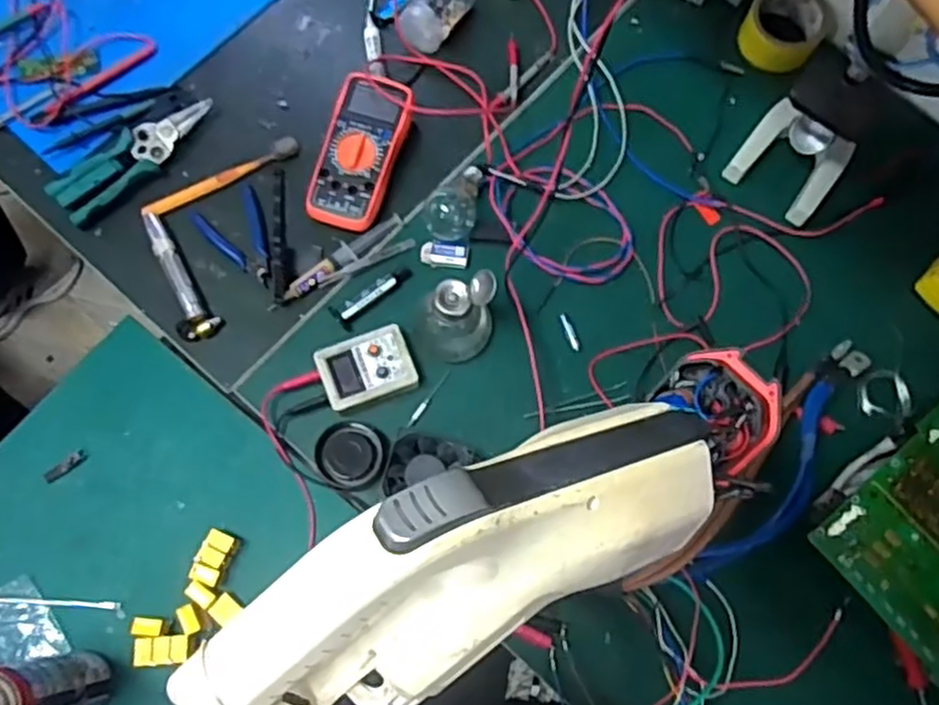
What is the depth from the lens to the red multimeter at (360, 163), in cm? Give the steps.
Edge pixels: (387, 77), (332, 228)
Actual size across the view ≈ 17.9 cm
Size in the image = sqrt((387 - 332)^2 + (228 - 77)^2) = 161 px
Focal length ≈ 730 px
Distance = focal length * actual size / size in the image = 730 * 17.9 / 161 = 81.2 cm
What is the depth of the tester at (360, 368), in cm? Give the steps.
Edge pixels: (323, 385), (411, 352)
Actual size across the view ≈ 9.9 cm
Size in the image = sqrt((411 - 323)^2 + (385 - 352)^2) = 94 px
Distance = focal length * actual size / size in the image = 730 * 9.9 / 94 = 76.9 cm
